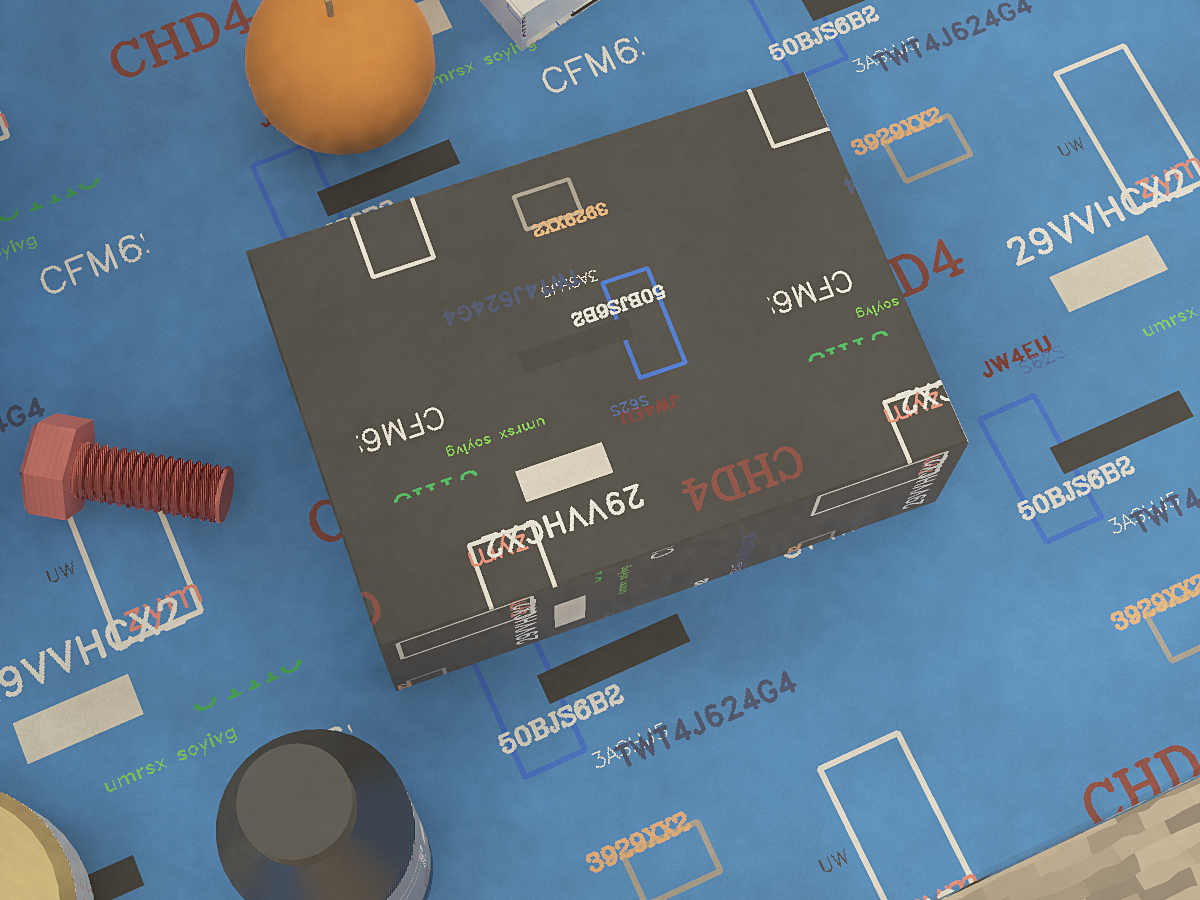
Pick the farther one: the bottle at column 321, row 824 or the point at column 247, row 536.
the point at column 247, row 536
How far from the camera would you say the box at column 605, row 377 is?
25.8 inches
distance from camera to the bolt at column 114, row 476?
26.9 inches
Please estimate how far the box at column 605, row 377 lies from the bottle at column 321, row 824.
7.3 inches
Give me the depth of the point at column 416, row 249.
26.3 inches
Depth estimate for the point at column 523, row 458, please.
25.4 inches
